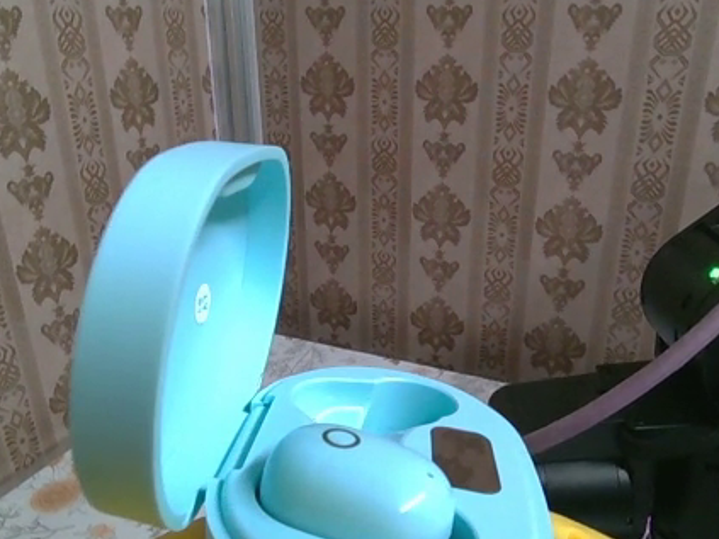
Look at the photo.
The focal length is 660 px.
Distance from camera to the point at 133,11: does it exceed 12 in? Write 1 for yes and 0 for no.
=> 1
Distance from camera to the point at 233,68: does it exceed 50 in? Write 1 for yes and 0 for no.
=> 0
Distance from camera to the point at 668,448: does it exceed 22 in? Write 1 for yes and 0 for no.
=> 0
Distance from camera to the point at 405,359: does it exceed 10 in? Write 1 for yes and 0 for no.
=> 1
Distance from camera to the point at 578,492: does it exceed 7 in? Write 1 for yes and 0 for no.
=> 1
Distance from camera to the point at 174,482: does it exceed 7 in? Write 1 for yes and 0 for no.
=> 0
